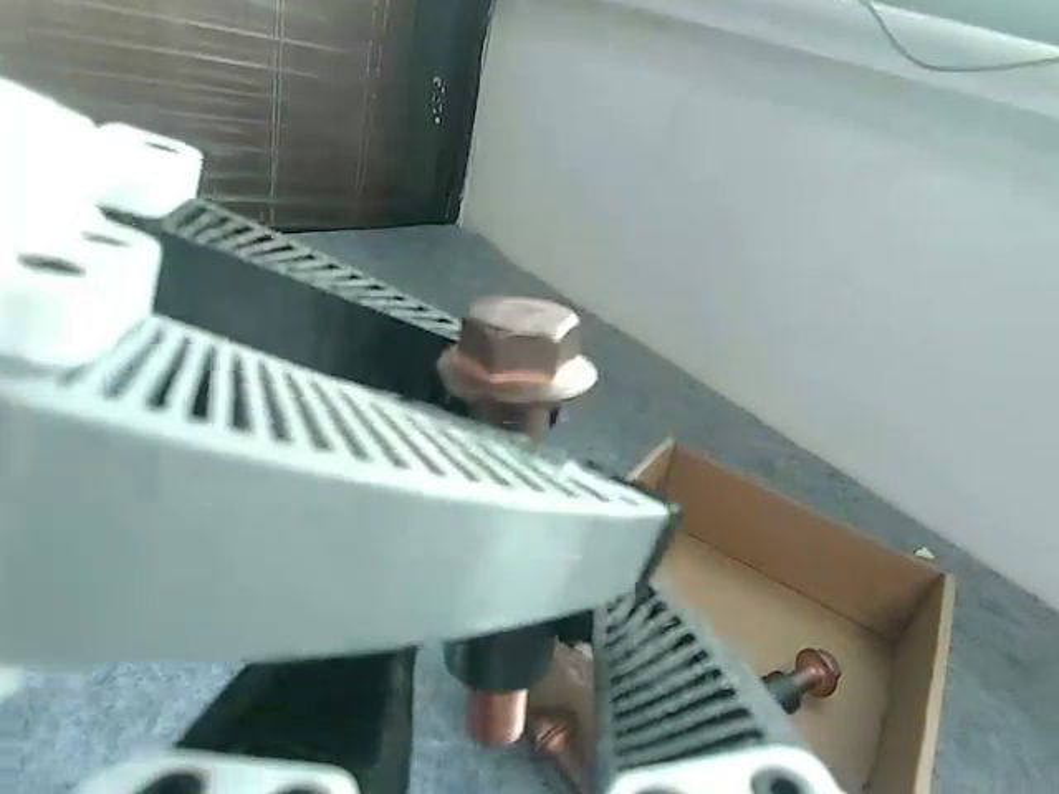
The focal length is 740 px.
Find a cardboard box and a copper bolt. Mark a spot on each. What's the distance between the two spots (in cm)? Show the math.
Cardboard box: pixel (785, 579), depth ≈ 39.0 cm
Copper bolt: pixel (553, 728), depth ≈ 27.6 cm
Gap across the image ≈ 12.4 cm
Depth gap = 39.0 - 27.6 = 11.4 cm
Straight-line distance = sqrt(gap across the image^2 + depth gap^2) = sqrt(12.4^2 + 11.4^2) = 16.8 cm
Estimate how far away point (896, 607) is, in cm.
36.6
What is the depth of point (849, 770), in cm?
30.2
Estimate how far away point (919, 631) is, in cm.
34.0
